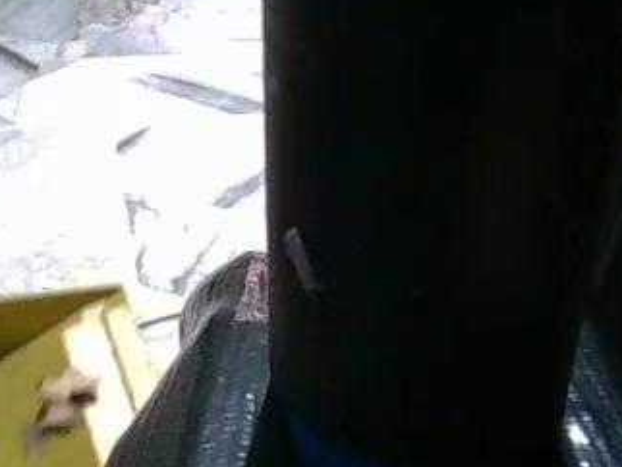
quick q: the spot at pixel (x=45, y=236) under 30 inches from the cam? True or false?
False.
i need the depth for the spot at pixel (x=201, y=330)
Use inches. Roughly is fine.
3 inches.
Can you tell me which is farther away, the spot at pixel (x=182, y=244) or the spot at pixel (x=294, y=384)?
The spot at pixel (x=182, y=244).
